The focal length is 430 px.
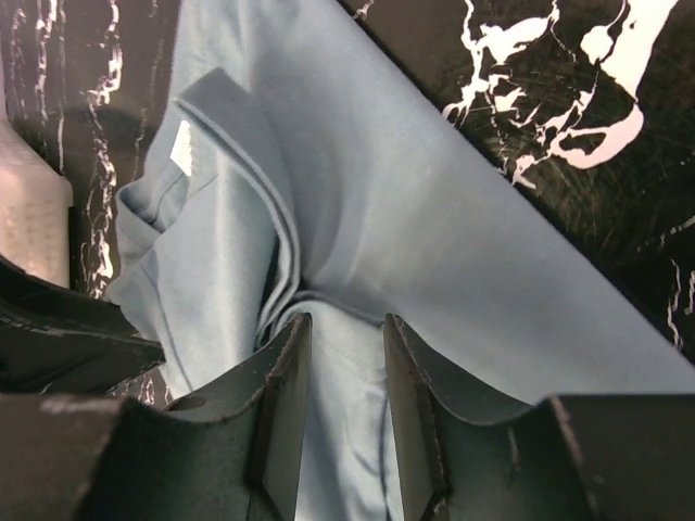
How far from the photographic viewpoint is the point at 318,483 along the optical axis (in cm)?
19.0

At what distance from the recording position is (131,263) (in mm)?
282

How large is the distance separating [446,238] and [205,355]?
0.153 metres

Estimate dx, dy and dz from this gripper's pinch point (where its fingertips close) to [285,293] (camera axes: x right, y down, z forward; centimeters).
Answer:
(-2.7, -0.7, 3.5)

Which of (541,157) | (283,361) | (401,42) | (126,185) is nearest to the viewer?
(283,361)

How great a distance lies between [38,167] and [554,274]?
0.398m

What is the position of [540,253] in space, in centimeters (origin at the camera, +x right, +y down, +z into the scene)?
(5.6, -0.4, 12.6)

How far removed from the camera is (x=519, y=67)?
122mm

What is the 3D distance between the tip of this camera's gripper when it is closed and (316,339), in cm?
3.7

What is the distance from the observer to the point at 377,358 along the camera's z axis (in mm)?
167

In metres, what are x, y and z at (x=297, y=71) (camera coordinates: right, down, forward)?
(-0.022, -0.079, 0.172)

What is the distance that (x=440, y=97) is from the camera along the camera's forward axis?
0.455 feet

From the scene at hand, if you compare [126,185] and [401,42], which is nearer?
[401,42]

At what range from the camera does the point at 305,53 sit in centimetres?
16.7

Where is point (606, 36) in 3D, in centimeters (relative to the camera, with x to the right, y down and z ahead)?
(6.5, -5.9, 10.8)

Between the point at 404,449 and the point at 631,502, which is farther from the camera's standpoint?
the point at 404,449

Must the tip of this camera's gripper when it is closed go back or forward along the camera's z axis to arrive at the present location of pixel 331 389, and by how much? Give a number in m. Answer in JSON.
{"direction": "forward", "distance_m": 0.033}

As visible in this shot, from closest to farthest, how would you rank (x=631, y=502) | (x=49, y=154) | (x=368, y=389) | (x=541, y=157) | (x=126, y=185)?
(x=631, y=502) < (x=541, y=157) < (x=368, y=389) < (x=126, y=185) < (x=49, y=154)

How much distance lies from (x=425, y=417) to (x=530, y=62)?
10.4cm

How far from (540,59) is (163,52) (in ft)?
0.678

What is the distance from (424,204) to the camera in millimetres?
148

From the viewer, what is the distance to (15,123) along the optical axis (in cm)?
42.8

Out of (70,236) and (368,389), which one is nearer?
(368,389)

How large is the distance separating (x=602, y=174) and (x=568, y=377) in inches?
2.34

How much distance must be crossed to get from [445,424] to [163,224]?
23.9 centimetres

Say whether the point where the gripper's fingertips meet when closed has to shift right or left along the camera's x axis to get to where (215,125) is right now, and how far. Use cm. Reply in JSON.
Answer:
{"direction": "left", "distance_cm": 4.2}

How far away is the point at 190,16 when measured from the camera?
202 mm
